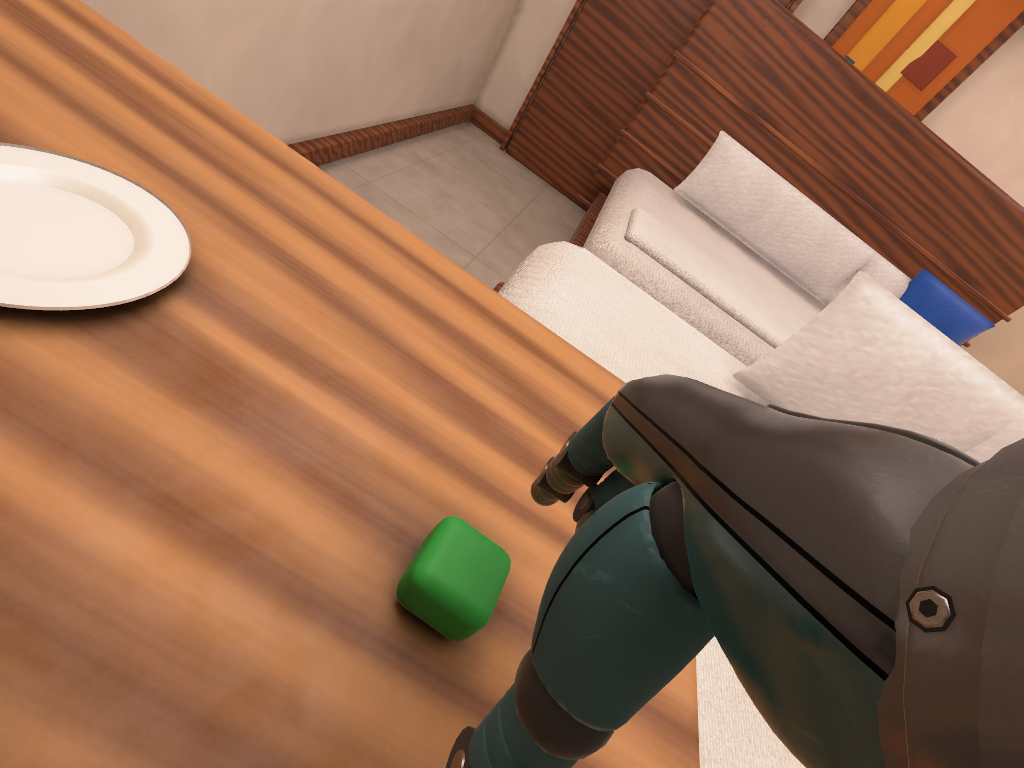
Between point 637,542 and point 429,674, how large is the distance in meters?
0.156

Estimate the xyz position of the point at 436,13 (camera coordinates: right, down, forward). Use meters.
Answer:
(-0.336, -1.651, 2.120)

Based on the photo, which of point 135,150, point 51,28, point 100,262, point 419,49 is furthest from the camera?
point 419,49

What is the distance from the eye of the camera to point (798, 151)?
2595 millimetres

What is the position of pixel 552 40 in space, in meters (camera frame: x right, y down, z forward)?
(0.256, -2.173, 3.010)

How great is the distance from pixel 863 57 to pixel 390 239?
11.028 feet

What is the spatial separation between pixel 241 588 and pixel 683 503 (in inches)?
6.94

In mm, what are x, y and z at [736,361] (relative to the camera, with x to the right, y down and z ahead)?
(639, -64, 1353)

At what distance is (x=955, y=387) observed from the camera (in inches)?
40.57

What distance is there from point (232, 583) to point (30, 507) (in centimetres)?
7.1

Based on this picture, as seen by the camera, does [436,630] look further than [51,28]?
No

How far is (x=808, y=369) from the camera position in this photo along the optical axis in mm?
1095

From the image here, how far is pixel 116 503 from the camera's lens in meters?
0.179

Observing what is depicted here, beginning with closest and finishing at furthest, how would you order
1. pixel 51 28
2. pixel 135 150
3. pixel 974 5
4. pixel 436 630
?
pixel 436 630, pixel 135 150, pixel 51 28, pixel 974 5

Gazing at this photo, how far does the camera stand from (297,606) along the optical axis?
188 mm

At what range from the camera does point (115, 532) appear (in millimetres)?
173

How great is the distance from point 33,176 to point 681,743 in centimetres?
43.4

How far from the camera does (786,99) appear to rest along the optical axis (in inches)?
98.33

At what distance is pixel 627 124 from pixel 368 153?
1699 millimetres

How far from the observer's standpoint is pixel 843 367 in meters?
1.063

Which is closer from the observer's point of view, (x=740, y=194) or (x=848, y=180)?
(x=740, y=194)

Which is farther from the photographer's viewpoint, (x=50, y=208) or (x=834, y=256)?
(x=834, y=256)

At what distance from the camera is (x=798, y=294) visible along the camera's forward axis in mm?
2626
